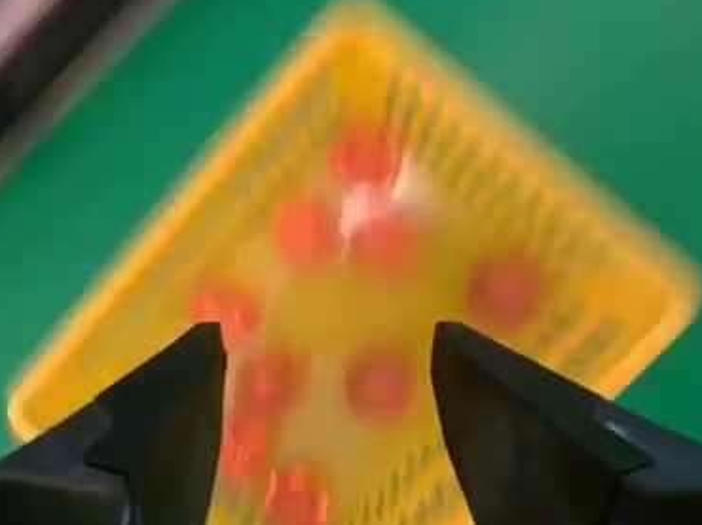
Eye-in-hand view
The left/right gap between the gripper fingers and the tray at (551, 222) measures 55 millimetres to the right.
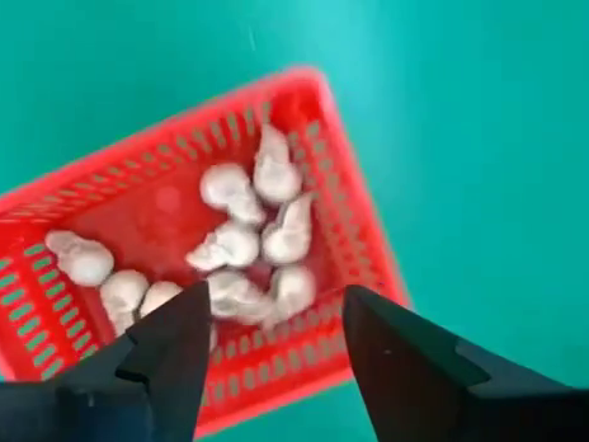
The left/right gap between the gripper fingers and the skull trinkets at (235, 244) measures 13 millimetres to the left.
